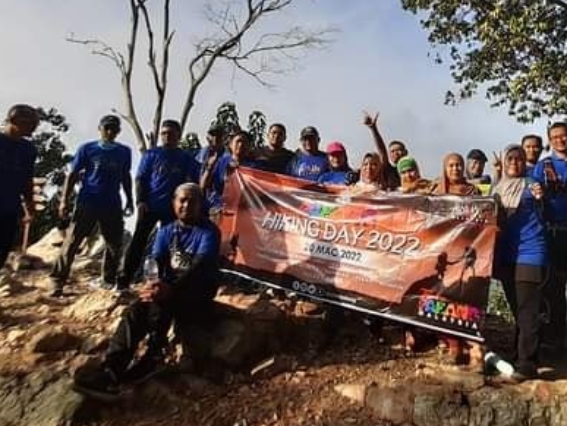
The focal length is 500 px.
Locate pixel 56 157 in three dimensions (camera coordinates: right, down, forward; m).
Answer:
(-8.35, -2.26, 20.94)

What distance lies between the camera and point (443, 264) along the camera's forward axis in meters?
4.73

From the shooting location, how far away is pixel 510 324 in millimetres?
6611

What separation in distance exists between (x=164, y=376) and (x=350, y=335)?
190cm

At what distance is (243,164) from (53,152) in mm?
16706

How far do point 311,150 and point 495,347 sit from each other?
323 centimetres

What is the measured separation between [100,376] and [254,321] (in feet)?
4.53

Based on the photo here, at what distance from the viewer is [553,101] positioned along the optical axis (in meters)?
8.55

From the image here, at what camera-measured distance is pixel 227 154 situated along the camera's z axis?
262 inches

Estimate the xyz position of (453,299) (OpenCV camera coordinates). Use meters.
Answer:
(1.59, 0.80, 4.62)

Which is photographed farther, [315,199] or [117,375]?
[315,199]

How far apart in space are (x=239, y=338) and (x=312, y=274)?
109 centimetres

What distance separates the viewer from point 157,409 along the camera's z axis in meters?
4.11

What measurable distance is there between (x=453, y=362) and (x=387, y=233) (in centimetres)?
136

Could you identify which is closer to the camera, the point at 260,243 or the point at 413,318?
the point at 413,318

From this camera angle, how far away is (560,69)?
7.59 metres

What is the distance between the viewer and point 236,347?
4.73 m

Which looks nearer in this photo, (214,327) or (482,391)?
(482,391)

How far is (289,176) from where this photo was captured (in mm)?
6072

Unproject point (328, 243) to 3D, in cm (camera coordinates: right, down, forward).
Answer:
(51, 31, 548)

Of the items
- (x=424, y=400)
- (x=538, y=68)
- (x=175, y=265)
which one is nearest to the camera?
(x=424, y=400)

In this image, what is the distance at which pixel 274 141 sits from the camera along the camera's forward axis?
6.80m

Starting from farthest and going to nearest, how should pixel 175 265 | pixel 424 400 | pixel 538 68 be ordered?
pixel 538 68 → pixel 175 265 → pixel 424 400
